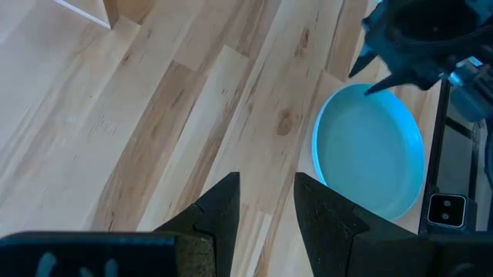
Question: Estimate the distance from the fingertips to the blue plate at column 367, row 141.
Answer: 29.3 centimetres

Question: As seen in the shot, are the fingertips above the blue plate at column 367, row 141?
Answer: no

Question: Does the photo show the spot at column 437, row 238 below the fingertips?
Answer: yes

